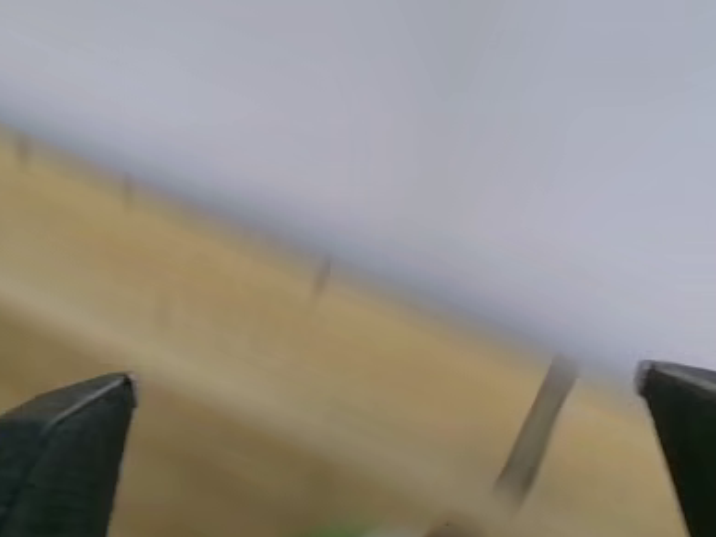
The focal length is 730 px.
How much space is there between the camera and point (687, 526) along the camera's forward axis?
90 millimetres

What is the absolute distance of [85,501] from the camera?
79 millimetres

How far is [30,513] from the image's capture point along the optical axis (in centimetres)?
6.5

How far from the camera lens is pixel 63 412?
7.8cm

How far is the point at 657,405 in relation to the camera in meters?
0.100

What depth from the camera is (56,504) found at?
0.070 m
